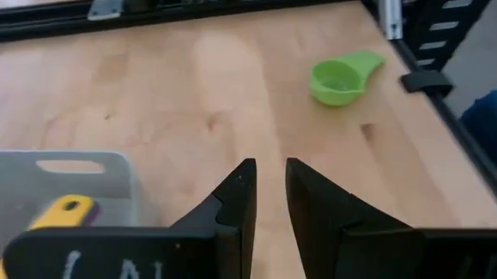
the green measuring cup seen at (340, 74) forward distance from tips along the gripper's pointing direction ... 230 mm
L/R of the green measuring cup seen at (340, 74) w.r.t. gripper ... right
